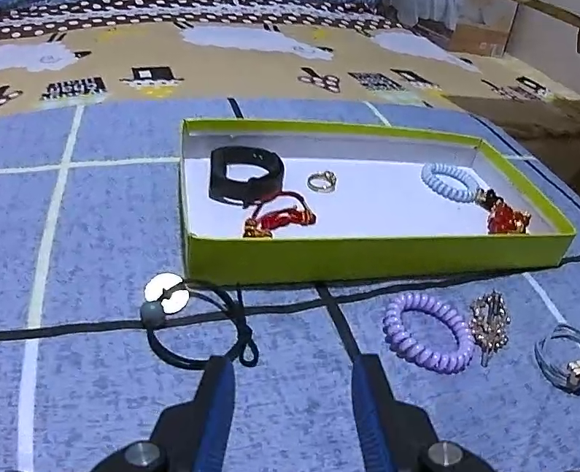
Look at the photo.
From the camera's point of view, is pixel x=75, y=410 more than 40 centimeters away? Yes or no? No.
I'm wondering how far pixel x=442, y=405 is from pixel x=75, y=410. 16.8 centimeters.
Estimate, in the real 3D scene, the distance from pixel x=78, y=92 to pixel x=421, y=46. 99.5 centimeters.
